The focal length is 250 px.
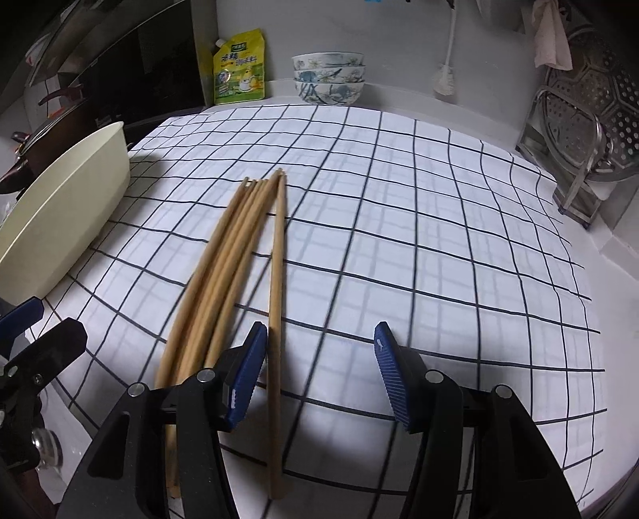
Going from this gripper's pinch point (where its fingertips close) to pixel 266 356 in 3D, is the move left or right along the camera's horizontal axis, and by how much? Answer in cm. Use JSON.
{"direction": "left", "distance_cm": 2.9}

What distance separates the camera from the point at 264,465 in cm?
8.8

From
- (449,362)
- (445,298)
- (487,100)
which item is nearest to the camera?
(449,362)

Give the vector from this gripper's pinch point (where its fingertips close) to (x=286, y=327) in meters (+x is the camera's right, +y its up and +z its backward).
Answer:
(-0.020, 0.006, -0.003)

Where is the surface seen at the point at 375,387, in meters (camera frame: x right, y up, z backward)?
(0.028, -0.058, -0.112)

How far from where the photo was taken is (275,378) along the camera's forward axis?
11.3cm

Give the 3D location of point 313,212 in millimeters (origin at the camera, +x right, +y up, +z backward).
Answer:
(-6, 47, -187)

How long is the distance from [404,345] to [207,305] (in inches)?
4.47

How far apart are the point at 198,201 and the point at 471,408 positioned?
0.24 meters

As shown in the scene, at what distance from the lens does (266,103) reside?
39.9cm

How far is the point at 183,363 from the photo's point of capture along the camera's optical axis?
0.11m

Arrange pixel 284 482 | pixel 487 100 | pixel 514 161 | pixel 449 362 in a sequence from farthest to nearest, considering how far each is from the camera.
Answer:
pixel 487 100
pixel 514 161
pixel 449 362
pixel 284 482

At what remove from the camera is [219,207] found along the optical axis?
0.19m

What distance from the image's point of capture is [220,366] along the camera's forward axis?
3.27 inches

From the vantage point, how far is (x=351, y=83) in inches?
11.28

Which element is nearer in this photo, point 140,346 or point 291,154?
point 140,346

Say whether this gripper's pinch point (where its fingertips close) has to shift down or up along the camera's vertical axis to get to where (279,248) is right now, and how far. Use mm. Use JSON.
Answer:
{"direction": "up", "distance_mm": 52}

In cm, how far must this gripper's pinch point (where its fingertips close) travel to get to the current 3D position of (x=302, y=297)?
2.9

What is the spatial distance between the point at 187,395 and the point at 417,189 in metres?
0.23

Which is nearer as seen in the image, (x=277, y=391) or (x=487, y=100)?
(x=277, y=391)

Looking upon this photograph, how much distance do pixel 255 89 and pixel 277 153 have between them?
307 mm

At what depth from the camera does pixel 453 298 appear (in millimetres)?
142

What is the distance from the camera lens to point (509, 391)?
58 millimetres

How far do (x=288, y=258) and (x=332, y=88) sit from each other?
29.5cm

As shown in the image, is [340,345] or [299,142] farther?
[299,142]

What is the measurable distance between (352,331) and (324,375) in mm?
29

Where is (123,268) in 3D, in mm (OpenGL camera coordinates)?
(-163, 4, -154)
